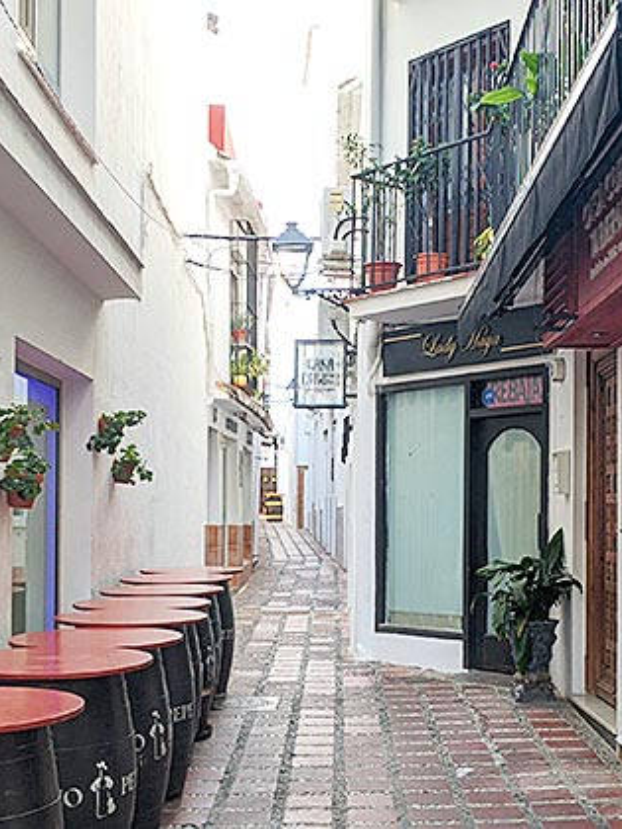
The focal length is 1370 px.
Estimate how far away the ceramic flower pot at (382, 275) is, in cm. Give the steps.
Edges: (362, 268), (401, 268)
Real span ≈ 35.4 cm
Span in the image = 401 - 362 = 39 px
Depth = focal length × real span / span in the image = 1370 × 35.4 / 39 = 1243.5 cm
